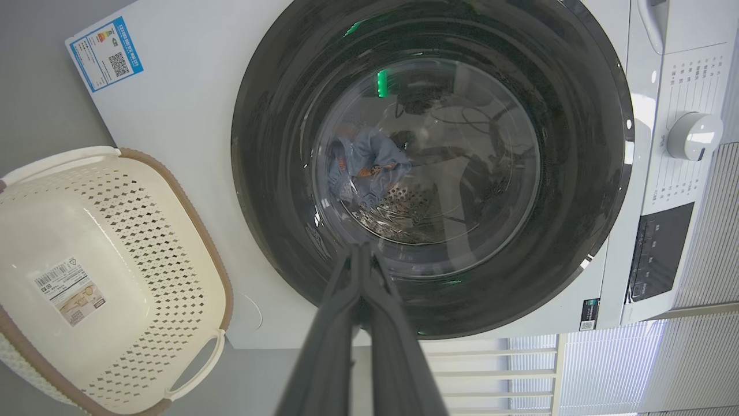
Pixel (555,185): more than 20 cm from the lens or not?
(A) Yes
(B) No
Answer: A
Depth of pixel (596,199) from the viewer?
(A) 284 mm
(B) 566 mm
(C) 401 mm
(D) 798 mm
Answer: A
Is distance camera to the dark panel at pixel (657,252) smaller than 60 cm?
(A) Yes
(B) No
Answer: A
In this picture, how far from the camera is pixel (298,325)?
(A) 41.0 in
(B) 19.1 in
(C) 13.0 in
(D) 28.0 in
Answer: B
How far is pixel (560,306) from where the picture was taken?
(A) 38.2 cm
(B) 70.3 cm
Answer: A
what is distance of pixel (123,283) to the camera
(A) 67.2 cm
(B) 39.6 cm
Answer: B
